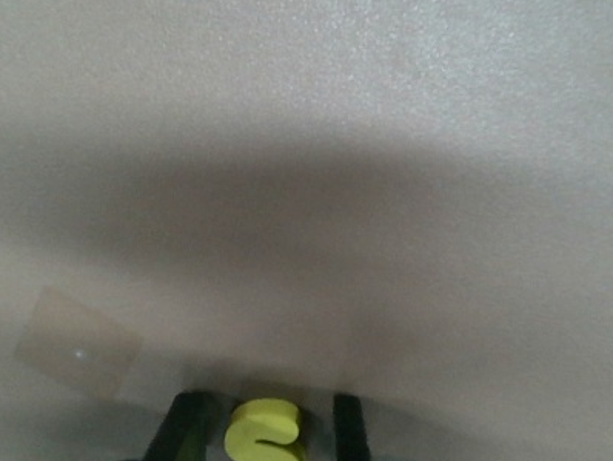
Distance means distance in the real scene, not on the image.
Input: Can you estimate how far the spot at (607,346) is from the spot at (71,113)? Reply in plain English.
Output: Somewhere around 0.147 m.
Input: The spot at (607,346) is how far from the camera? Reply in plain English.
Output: Roughly 0.151 m.
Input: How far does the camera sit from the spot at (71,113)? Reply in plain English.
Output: The camera is 0.148 m from the spot at (71,113).
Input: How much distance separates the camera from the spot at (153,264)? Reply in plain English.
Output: I'd estimate 0.154 m.
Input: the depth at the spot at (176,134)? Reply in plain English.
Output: Roughly 0.148 m from the viewpoint.
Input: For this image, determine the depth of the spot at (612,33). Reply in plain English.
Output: Approximately 0.137 m.
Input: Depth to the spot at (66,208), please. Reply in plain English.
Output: Roughly 0.153 m.
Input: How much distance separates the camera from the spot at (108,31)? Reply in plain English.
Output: Somewhere near 0.144 m.
